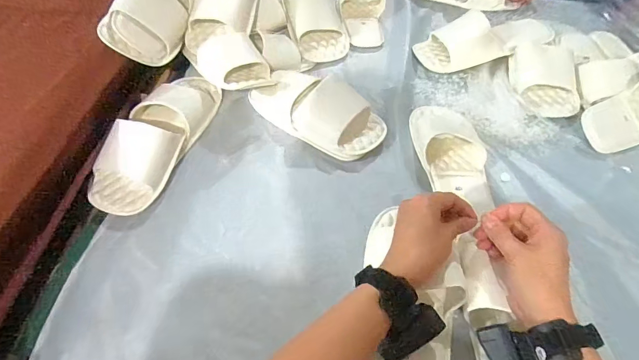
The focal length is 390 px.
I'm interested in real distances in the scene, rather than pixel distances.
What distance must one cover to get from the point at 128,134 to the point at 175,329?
10.09 inches

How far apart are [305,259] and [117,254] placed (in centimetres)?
22.4

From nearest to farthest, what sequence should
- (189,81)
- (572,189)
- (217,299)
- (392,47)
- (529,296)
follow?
(529,296) < (217,299) < (572,189) < (189,81) < (392,47)

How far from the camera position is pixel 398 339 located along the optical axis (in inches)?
15.18

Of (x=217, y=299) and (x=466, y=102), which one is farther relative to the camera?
(x=466, y=102)

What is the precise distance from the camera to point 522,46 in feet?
2.339

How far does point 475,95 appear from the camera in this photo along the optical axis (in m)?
0.651

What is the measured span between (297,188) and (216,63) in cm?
23.4

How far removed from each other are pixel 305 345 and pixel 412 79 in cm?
52.9

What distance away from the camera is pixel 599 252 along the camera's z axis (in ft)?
1.671

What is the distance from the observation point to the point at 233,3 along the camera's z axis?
25.58 inches

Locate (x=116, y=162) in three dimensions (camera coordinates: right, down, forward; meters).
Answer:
(-0.271, -0.024, 0.513)

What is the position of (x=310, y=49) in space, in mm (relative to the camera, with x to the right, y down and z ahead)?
(-17, -245, 728)

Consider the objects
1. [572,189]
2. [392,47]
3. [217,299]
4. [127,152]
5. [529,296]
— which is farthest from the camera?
[392,47]

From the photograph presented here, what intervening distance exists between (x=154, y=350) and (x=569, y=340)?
16.07 inches

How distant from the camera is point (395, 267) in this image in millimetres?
383

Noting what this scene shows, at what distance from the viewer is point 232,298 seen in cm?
45.4

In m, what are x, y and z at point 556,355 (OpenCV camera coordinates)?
(0.214, 0.158, 0.349)

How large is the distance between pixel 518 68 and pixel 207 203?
23.64 inches

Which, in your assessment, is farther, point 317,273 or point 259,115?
point 259,115

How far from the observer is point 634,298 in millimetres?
467

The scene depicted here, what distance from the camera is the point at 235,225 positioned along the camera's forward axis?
1.687 ft

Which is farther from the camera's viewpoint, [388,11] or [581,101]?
[388,11]
